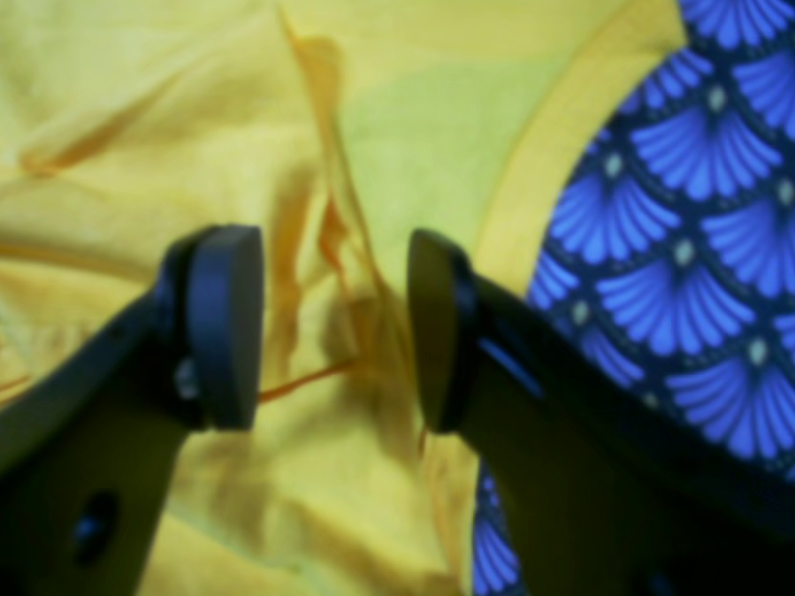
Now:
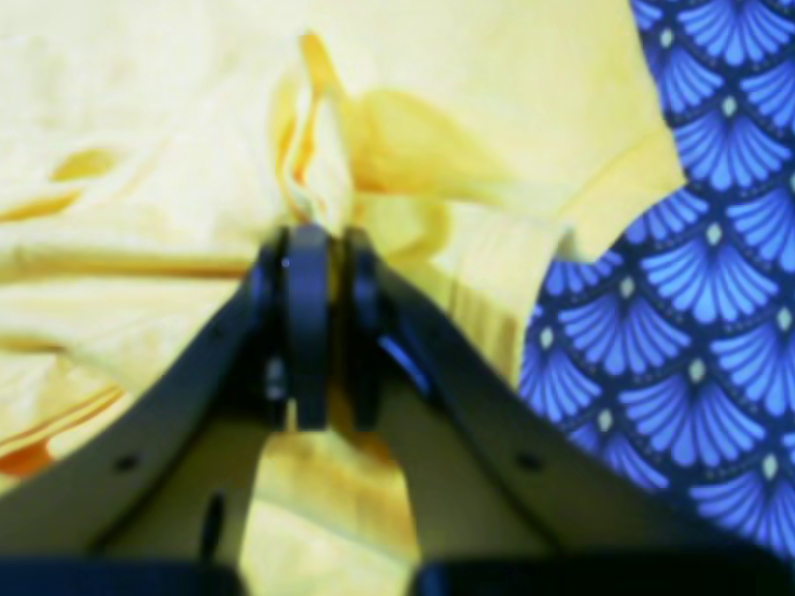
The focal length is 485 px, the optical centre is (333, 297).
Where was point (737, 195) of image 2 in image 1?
[740, 56]
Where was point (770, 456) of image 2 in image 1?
[761, 341]
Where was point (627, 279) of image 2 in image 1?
[614, 158]
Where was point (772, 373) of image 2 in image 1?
[768, 252]
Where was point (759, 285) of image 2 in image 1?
[759, 156]
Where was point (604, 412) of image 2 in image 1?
[585, 302]
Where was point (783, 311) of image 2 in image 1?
[784, 184]
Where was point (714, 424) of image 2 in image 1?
[702, 308]
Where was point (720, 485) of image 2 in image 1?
[705, 373]
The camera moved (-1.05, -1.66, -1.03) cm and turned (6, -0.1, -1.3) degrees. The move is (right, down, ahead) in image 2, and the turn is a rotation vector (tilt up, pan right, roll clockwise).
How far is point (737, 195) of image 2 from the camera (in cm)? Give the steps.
In image 1: (740, 56)
Lens distortion: small
Corrected for the turn = (740, 56) rotated by (-6, 0.1, 1.3) degrees = (728, 125)
Disparity in y = 125 - 195 = -70 px
Pixels from centre = 125 - 297 = -172 px
Depth = (focal length × move down - pixels from centre × move ahead) / disparity = (485 × (-1.66) - (-172) × (-1.03)) / (-70) = (-805.1 - 177.16) / (-70) = -982.26 / (-70) = 14.0 cm
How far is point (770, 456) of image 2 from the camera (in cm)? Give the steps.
In image 1: (761, 341)
Lens distortion: small
Corrected for the turn = (761, 341) rotated by (-6, 0.1, 1.3) degrees = (768, 403)
Disparity in y = 403 - 456 = -53 px
Pixels from centre = 403 - 297 = 106 px
Depth = (focal length × move down - pixels from centre × move ahead) / disparity = (485 × (-1.66) - 106 × (-1.03)) / (-53) = (-805.1 - (-109.18)) / (-53) = -695.92 / (-53) = 13.1 cm
